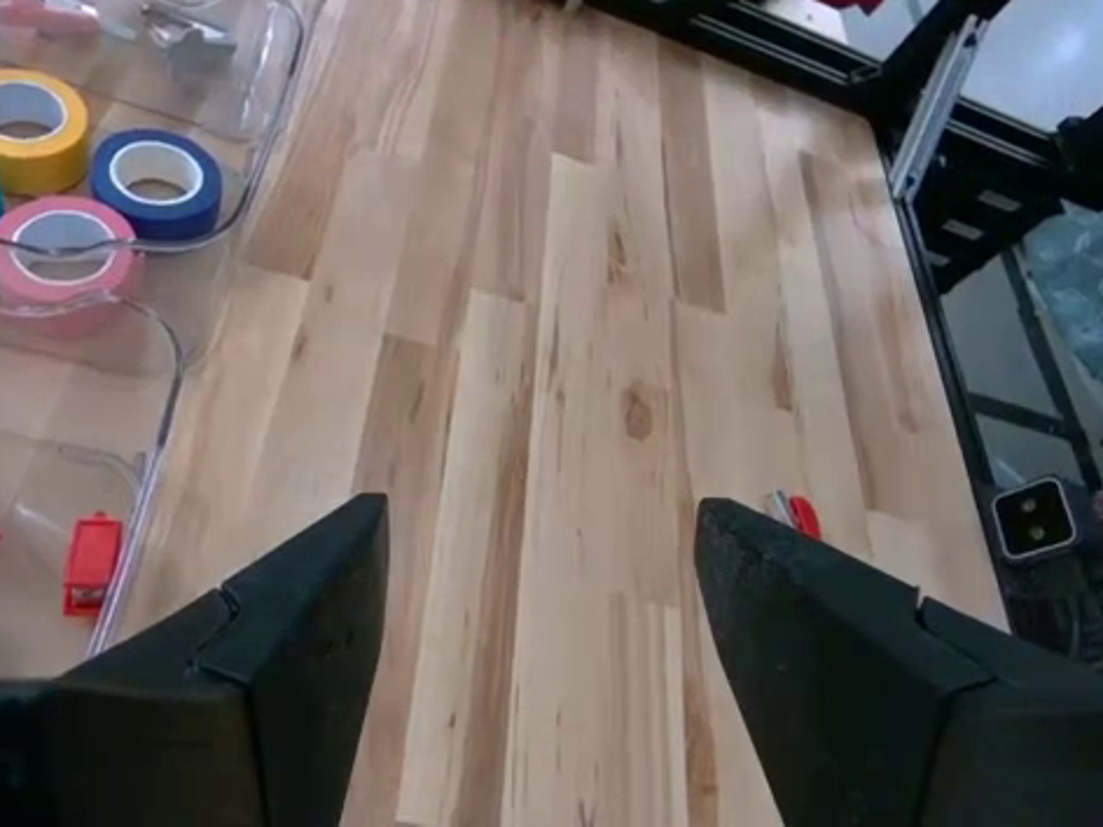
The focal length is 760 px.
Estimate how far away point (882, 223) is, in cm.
64.4
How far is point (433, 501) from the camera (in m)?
0.376
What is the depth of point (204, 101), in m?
0.456
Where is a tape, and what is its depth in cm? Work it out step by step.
Location: (143, 153)
Endpoints: (92, 184), (223, 184)
Size in pixels = 223 - 92 = 131 px
Physical size ≈ 6.2 cm
Depth = focal length · physical size / size in pixels = 760 · 6.2 / 131 = 36.0 cm
